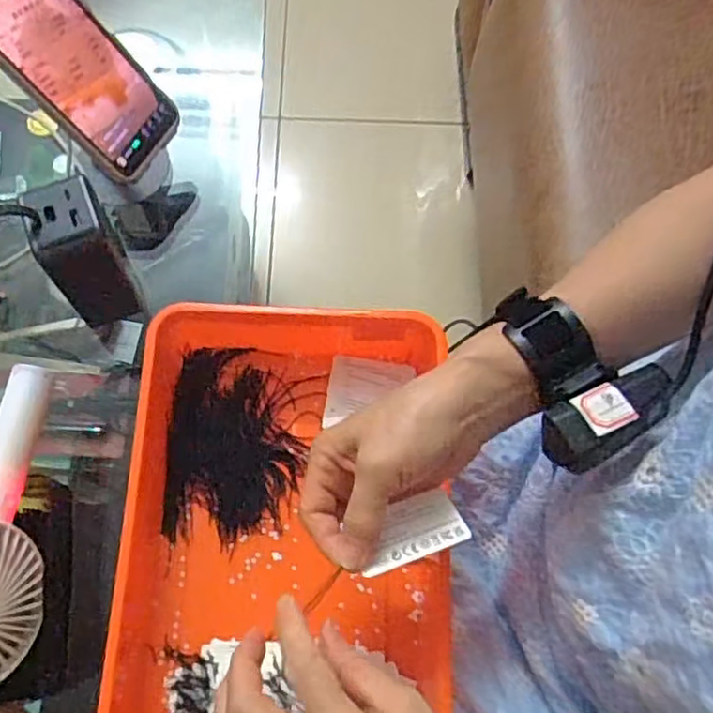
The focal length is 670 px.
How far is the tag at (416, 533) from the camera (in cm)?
37.0
